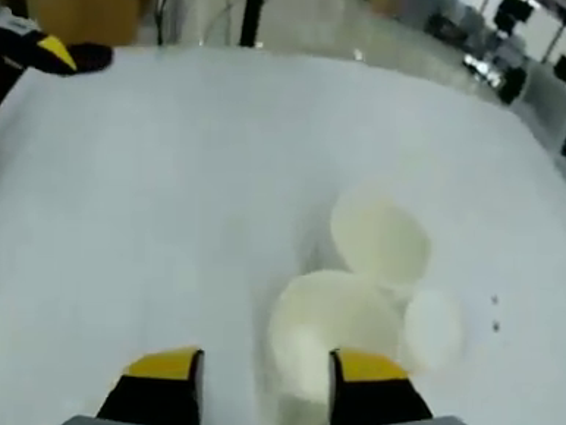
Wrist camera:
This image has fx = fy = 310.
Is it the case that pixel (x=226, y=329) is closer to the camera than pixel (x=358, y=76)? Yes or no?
yes
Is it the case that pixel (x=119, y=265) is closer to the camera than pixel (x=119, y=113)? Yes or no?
yes
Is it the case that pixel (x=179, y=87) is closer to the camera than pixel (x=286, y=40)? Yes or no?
yes
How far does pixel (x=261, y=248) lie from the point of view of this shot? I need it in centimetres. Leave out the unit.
25.6
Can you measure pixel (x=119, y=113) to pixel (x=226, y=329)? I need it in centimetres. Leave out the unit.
27.3
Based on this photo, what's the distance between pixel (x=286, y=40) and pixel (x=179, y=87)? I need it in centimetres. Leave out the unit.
251.6
